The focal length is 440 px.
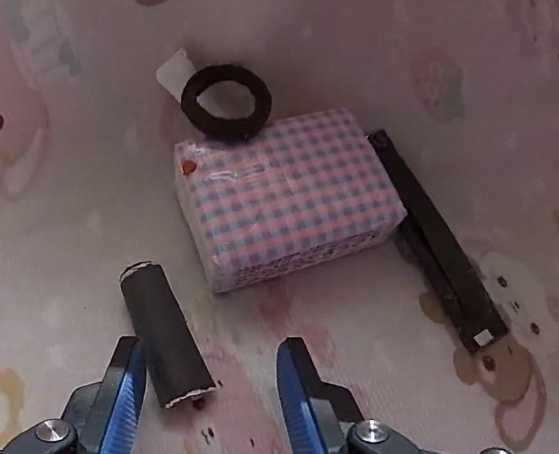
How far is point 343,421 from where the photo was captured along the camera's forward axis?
8.3cm

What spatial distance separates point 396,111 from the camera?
18.0 centimetres

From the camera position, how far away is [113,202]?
167 millimetres

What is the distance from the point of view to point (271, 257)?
5.55 inches

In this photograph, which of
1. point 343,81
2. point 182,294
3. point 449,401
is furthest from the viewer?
point 343,81

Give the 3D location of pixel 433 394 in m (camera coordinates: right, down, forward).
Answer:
(0.054, 0.056, 0.134)

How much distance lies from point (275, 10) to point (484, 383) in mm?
157

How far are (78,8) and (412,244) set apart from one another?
0.162m

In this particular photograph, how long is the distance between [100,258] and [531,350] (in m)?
0.172

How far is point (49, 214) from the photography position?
0.157 metres

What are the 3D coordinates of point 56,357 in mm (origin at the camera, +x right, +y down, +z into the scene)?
(-75, 45, 130)

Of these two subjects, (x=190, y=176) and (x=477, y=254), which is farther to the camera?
(x=477, y=254)

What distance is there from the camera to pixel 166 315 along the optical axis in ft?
0.440

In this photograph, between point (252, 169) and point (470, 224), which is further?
point (470, 224)

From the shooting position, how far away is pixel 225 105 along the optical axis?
0.161 m

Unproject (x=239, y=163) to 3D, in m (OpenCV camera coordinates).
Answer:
(-0.014, -0.022, 0.148)

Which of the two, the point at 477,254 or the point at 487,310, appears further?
the point at 477,254

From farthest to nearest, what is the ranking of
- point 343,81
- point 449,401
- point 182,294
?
point 343,81
point 182,294
point 449,401

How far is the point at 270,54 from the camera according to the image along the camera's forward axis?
0.166 m

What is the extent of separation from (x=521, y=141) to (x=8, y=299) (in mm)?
229

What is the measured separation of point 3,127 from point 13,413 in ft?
0.370

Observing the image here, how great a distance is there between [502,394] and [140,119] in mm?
178

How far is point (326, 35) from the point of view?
0.162 meters
